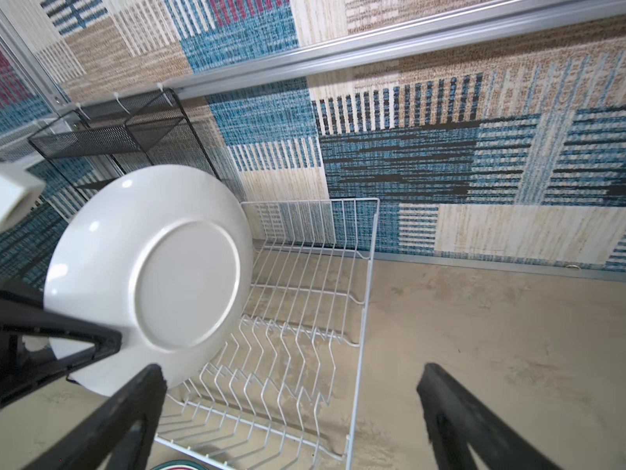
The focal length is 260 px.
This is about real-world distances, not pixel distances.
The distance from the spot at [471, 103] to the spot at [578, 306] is 336 mm.
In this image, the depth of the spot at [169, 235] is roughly 207 mm.
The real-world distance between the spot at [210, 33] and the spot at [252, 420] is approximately 583 mm.
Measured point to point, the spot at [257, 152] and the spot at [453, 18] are 381 mm apart.
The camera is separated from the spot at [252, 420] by 403 mm.
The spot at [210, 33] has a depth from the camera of 419 mm.
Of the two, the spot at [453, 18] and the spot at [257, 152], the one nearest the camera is the spot at [453, 18].
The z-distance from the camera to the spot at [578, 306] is 440 mm.
